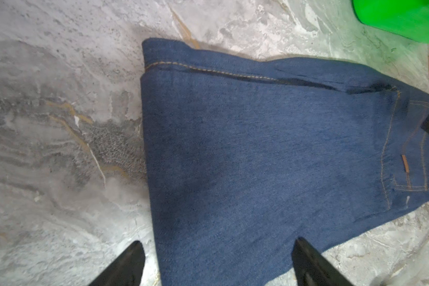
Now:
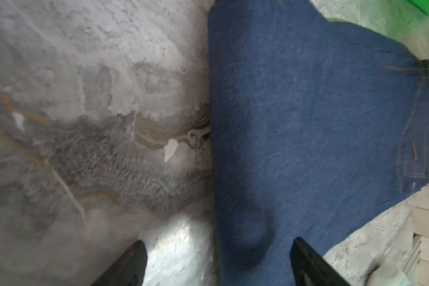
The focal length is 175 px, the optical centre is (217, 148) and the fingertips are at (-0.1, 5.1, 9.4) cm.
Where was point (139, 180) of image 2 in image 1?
[141, 163]
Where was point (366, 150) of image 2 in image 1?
[334, 165]
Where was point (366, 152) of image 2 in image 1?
[335, 167]
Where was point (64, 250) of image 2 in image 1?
[91, 201]
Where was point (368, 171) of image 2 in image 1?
[340, 185]
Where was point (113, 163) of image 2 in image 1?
[125, 149]
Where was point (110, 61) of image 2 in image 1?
[128, 88]
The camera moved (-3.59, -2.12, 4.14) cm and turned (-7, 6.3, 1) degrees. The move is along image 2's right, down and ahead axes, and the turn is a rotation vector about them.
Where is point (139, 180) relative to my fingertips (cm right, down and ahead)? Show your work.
Same point in image 1: (141, 163)
Lens distortion: small
Corrected for the turn = (141, 163) rotated by (7, -6.3, -1) degrees = (117, 143)
Shift in y = 143 - 180 = -37 px
Pixels from centre = 143 - 148 = -5 px
Depth = (focal length × move down - pixels from centre × move ahead) / shift = (175 × (-2.12) - (-5) × 4.14) / (-37) = (-371 - (-20.7)) / (-37) = -350.3 / (-37) = 9.5 cm
Right of the camera = (x - centre x) × depth / focal length = (139 - 217) × 9.5 / 175 = -4.2 cm
Down from the camera = (y - centre y) × depth / focal length = (180 - 148) × 9.5 / 175 = 1.7 cm
Offset = (right, down, depth) - fingertips = (-4.2, 1.7, 9.5) - (-0.1, 5.1, 9.4) = (-4.1, -3.4, 0.1) cm
Is that point where the fingertips would close? no
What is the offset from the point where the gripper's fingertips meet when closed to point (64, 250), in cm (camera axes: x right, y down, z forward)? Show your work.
Same point in image 1: (91, 201)
Lens distortion: small
Corrected for the turn = (91, 201) rotated by (7, -6.3, -1) degrees = (65, 185)
Shift in y = 185 - 250 = -65 px
Pixels from centre = 185 - 148 = 37 px
Depth = (focal length × move down - pixels from centre × move ahead) / shift = (175 × (-2.12) - 37 × 4.14) / (-65) = (-371 - 153.18) / (-65) = -524.18 / (-65) = 8.1 cm
Right of the camera ≈ -7.1 cm
Down from the camera ≈ 4.4 cm
Offset = (right, down, depth) - fingertips = (-7.1, 4.4, 8.1) - (-0.1, 5.1, 9.4) = (-7.0, -0.7, -1.3) cm
Is that point where the fingertips would close? no
